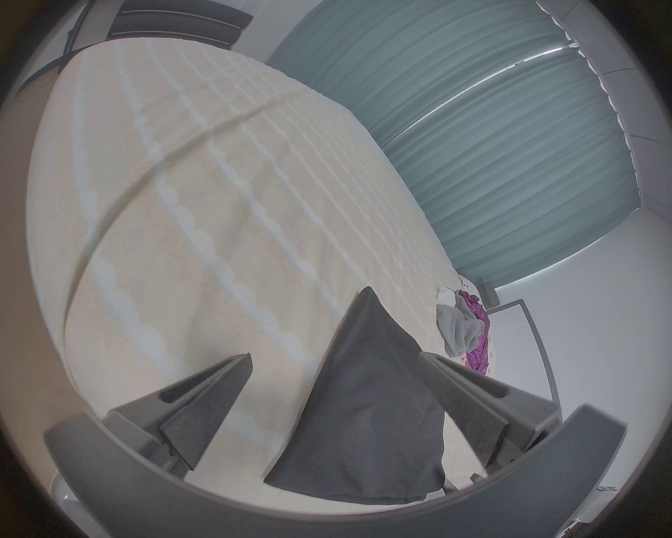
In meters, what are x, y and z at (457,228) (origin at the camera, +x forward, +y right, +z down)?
(1.388, 1.069, -0.362)

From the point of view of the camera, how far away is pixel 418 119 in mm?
1070

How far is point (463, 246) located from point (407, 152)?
96.0 cm

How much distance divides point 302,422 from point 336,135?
672 mm

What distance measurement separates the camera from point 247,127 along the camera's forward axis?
217mm

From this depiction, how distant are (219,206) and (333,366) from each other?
19.0cm

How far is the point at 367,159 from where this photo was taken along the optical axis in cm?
62.7

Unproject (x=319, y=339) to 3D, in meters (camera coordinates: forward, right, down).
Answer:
(0.178, -0.017, 0.071)

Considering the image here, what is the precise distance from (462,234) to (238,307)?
5.823 ft

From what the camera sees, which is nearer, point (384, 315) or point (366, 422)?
point (366, 422)

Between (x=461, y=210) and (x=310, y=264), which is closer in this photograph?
(x=310, y=264)

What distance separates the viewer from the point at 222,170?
165 millimetres

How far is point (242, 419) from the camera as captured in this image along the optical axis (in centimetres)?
10.0

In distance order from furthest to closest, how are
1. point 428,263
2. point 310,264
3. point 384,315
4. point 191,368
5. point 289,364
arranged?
point 428,263
point 384,315
point 310,264
point 289,364
point 191,368

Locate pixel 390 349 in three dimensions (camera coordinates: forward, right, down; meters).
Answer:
(0.232, 0.075, 0.109)

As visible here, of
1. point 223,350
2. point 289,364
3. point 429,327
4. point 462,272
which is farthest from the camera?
point 462,272

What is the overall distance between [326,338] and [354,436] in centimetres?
10.7

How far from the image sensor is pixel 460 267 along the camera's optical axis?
156.5cm

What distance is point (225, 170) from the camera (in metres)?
0.168

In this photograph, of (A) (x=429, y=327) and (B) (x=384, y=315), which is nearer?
(B) (x=384, y=315)

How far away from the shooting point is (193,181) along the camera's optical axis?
0.448 ft

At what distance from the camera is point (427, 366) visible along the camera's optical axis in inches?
3.10
